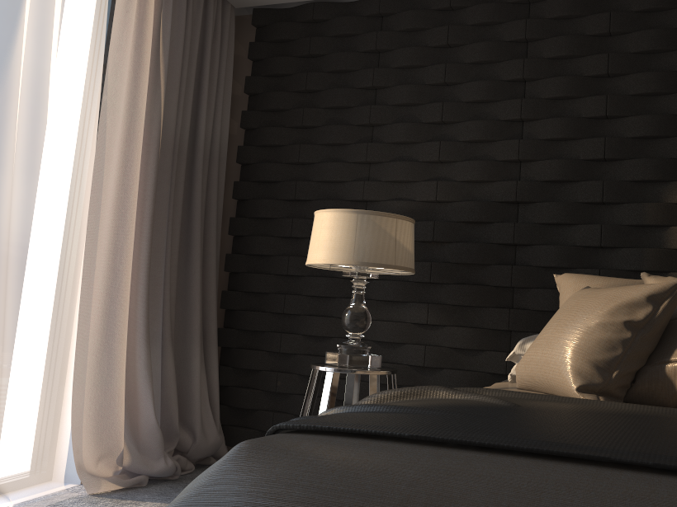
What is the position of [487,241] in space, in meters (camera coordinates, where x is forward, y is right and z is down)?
(3.37, 0.70, -0.05)

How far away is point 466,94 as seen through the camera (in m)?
3.49

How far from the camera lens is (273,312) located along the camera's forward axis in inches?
154

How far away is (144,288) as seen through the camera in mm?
3401

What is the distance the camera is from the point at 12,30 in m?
2.78

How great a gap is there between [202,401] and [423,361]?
3.75ft

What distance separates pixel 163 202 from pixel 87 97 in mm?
609

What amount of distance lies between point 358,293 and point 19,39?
1.58 metres

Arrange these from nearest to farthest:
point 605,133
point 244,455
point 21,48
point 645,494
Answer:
1. point 645,494
2. point 244,455
3. point 21,48
4. point 605,133

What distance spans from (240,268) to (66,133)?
1.22 metres

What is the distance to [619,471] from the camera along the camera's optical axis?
1190mm

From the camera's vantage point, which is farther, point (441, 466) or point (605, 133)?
point (605, 133)

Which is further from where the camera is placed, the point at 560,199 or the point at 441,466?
the point at 560,199

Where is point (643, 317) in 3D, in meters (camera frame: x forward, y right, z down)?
(2.00, 0.87, 0.19)

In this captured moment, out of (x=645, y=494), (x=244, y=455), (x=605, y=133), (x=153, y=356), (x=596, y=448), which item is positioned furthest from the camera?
(x=153, y=356)

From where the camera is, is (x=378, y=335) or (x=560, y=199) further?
(x=378, y=335)

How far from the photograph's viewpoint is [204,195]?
3.96 m

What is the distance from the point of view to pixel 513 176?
3.36 m

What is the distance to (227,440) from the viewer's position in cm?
391

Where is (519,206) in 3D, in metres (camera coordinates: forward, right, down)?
(3.33, 0.85, -0.22)

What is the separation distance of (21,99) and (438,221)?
71.2 inches

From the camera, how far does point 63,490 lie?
3247 millimetres

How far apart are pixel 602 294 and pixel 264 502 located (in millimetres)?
1285
